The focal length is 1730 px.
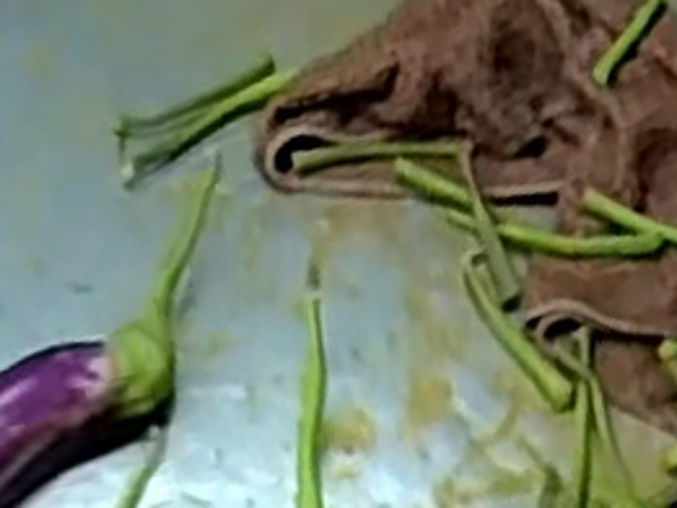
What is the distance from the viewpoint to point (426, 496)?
0.66m

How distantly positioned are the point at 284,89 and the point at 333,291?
0.349 feet

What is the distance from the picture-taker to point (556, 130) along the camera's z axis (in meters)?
0.78

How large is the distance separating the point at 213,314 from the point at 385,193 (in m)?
0.10

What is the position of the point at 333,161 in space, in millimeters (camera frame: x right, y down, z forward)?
(-2, -40, 753)

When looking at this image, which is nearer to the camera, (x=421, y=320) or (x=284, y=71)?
(x=421, y=320)

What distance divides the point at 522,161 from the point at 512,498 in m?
0.18

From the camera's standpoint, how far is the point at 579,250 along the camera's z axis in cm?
72.0

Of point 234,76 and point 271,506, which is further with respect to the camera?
point 234,76

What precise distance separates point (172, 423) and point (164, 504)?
1.49 inches

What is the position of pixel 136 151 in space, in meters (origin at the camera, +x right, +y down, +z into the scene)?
(-0.089, -0.045, 0.768)

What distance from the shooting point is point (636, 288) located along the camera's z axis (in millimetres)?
702

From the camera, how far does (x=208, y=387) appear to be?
27.01 inches

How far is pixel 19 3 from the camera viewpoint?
825 millimetres

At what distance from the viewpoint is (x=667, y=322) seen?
0.70 metres

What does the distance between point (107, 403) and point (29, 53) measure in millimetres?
220

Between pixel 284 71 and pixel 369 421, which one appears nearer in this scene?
pixel 369 421

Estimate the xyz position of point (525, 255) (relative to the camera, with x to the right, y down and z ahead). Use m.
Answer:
(0.079, 0.001, 0.728)

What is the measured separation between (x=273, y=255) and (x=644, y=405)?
0.17 meters

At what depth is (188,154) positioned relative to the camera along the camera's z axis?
76.4 centimetres

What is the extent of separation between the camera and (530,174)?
769mm
